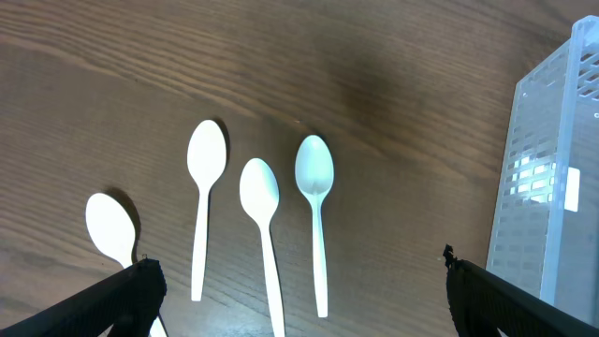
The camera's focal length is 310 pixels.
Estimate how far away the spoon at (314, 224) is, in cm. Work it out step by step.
Actual size ≈ 14.4 cm
Endpoints: (314, 136), (314, 289)
Size in pixels = 289 - 136 = 153 px
Distance from the camera = focal length × actual size / size in pixels = 310 × 14.4 / 153 = 29.2 cm
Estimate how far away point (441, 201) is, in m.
0.303
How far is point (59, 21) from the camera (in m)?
0.331
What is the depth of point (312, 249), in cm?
28.8
